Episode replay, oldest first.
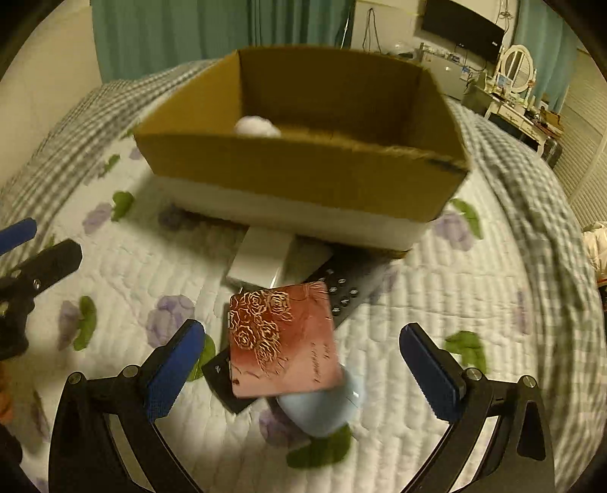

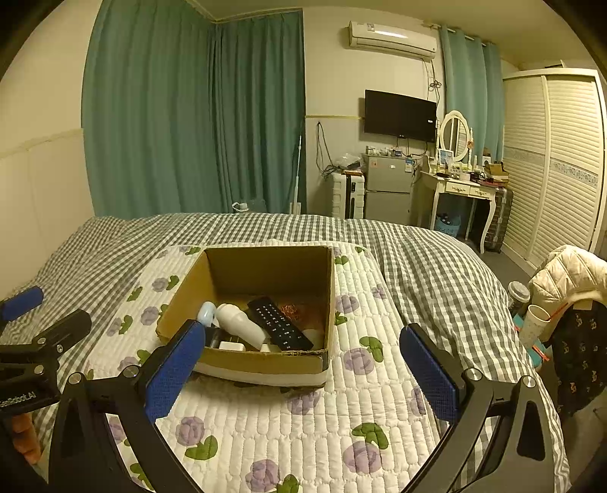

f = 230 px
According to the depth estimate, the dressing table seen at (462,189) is 1650mm from the camera.
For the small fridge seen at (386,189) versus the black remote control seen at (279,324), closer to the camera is the black remote control.
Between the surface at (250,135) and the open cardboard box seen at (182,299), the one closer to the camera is the open cardboard box seen at (182,299).
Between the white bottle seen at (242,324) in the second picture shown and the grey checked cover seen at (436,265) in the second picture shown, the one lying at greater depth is the grey checked cover.
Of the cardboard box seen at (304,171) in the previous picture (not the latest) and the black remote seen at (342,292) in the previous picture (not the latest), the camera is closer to the cardboard box.
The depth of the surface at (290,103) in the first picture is 251mm.
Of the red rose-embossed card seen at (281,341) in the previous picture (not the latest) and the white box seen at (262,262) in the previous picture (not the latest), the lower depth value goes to the red rose-embossed card.
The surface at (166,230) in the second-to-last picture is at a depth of 188mm.
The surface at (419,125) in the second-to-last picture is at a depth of 182mm.
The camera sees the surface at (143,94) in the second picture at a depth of 950mm.
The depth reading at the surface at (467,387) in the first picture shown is 55mm.
